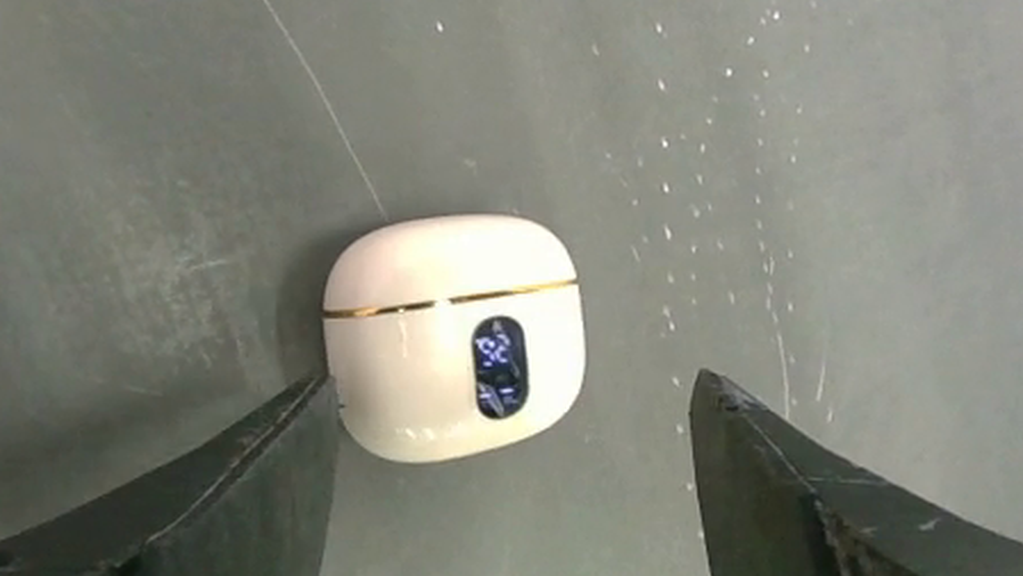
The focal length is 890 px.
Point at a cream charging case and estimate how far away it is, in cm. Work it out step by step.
Pixel: (452, 313)
Edges: (436, 220), (474, 451)
Apparent size = sqrt((474 - 436)^2 + (451 - 220)^2) = 234 px
Actual size: about 4.3 cm
Depth = focal length * actual size / apparent size = 890 * 4.3 / 234 = 16.4 cm
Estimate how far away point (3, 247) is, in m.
0.134
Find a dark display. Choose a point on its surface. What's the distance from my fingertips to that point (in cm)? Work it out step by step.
Where the fingertips would meet: at (511, 400), depth: about 14.9 cm
Dark display: at (502, 376), depth: about 16.4 cm
Forward = object depth - fingertip depth = 16.4 - 14.9 = 1.5 cm
Right of the fingertips: about -0.2 cm
Down from the fingertips: about -0.2 cm
Total distance = sqrt(forward^2 + right^2 + down^2) = sqrt(1.5^2 + (-0.2)^2 + (-0.2)^2) = 1.5 cm
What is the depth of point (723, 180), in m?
0.251
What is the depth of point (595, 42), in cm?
21.9
